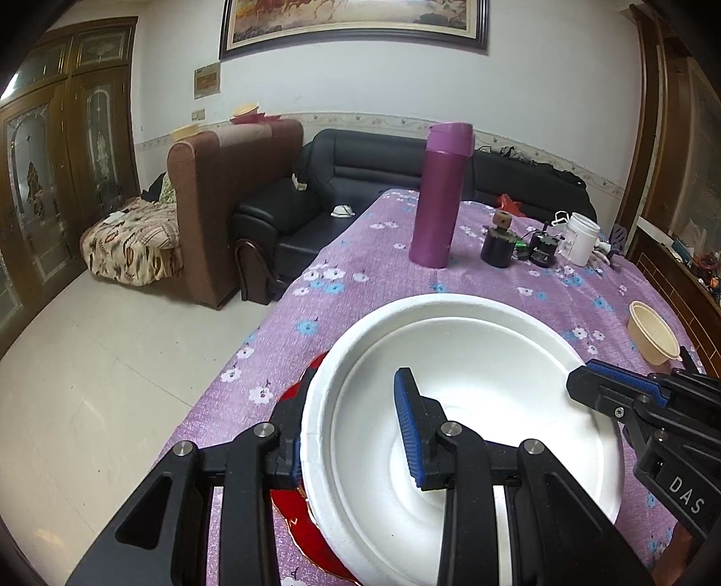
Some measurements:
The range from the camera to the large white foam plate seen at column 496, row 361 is 14 centimetres.
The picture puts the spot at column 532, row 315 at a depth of 35 centimetres.
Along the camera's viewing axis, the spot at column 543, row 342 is 13 centimetres out.
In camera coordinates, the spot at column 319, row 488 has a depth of 7 centimetres.
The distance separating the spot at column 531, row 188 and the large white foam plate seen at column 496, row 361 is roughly 162 centimetres.
